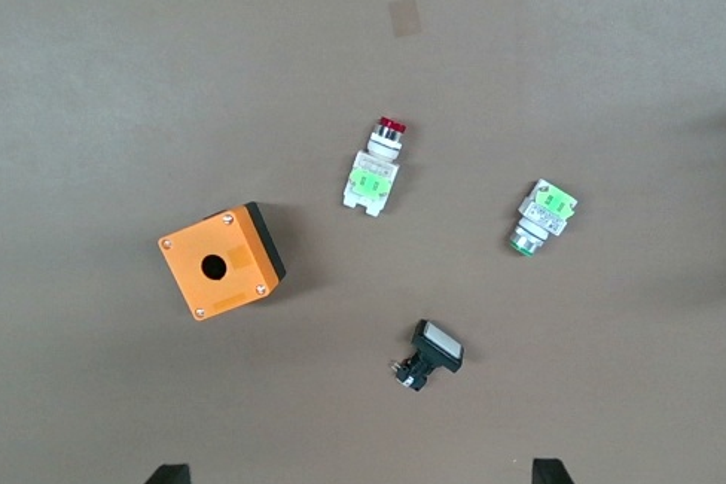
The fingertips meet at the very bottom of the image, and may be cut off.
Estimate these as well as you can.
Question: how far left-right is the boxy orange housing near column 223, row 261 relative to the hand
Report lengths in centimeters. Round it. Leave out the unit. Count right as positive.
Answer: -14

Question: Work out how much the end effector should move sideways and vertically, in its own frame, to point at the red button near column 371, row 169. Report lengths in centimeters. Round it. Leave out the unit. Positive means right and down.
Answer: (-2, -11)

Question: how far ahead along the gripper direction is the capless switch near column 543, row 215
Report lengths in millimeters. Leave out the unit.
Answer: 338

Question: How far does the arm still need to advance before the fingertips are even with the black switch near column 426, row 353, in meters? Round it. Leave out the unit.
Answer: 0.36

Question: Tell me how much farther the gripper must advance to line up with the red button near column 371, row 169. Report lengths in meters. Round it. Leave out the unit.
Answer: 0.34

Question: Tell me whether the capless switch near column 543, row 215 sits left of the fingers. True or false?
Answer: false

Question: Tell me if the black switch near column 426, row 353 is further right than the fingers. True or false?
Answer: true

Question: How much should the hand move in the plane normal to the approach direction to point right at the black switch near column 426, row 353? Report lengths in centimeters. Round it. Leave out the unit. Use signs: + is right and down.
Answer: (3, 6)

